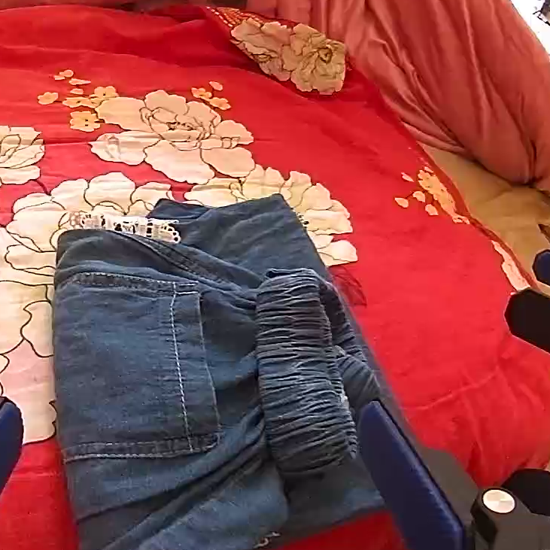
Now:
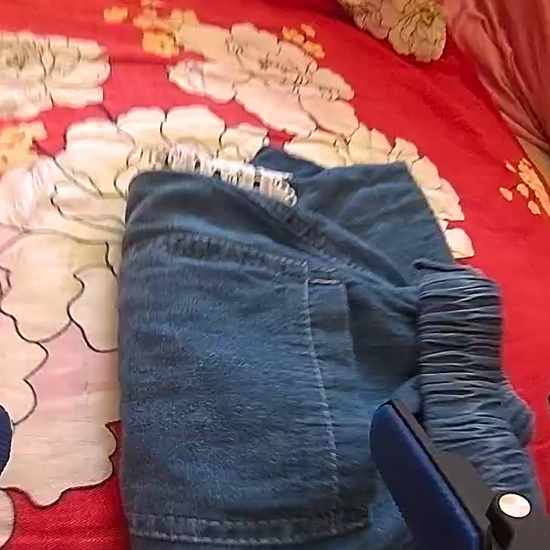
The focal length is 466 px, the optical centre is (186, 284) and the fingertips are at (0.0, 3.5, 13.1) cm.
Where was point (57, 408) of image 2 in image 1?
[16, 393]
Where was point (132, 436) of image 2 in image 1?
[60, 400]
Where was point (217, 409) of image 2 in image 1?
[108, 376]
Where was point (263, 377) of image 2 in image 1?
[138, 354]
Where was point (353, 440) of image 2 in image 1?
[196, 389]
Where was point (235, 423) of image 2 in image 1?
[119, 383]
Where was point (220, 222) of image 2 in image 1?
[117, 261]
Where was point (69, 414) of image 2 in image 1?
[24, 397]
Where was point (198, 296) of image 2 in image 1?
[98, 310]
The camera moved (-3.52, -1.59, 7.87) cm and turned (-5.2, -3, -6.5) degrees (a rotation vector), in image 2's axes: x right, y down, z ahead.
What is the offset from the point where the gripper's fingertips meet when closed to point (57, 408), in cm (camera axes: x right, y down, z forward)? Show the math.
Same point in image 1: (16, 393)
Lens distortion: significant, but it mostly cancels in the depth
Without the rotation = (16, 393) rotated by (5.2, 3, 6.5) degrees = (37, 330)
Parallax in y = 330 − 408 = -78 px
Pixels from centre = 330 − 284 = 46 px
Depth = (focal length × move down − pixels from centre × move ahead) ÷ parallax = (466 × (-1.59) − 46 × 7.87) ÷ (-78) = (-740.94 − 362.02) ÷ (-78) = -1102.96 ÷ (-78) = 14.1 cm
Right of the camera ≈ -4.1 cm
Down from the camera ≈ 4.0 cm
From the fingertips = (right, down, depth) − fingertips = (-4.1, 4.0, 14.1) − (0.0, 3.5, 13.1) = (-4.1, 0.5, 1.0) cm
Between the fingers? maybe
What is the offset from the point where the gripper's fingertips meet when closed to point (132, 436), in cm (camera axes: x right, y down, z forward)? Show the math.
Same point in image 1: (60, 400)
Lens distortion: small
Without the rotation = (60, 400) rotated by (5.2, 3, 6.5) degrees = (78, 342)
Parallax in y = 342 − 436 = -94 px
Pixels from centre = 342 − 284 = 58 px
Depth = (focal length × move down − pixels from centre × move ahead) ÷ parallax = (466 × (-1.59) − 58 × 7.87) ÷ (-94) = (-740.94 − 456.46) ÷ (-94) = -1197.4 ÷ (-94) = 12.7 cm
Right of the camera ≈ -1.5 cm
Down from the camera ≈ 4.4 cm
From the fingertips = (right, down, depth) − fingertips = (-1.5, 4.4, 12.7) − (0.0, 3.5, 13.1) = (-1.5, 0.9, -0.4) cm
Between the fingers? yes
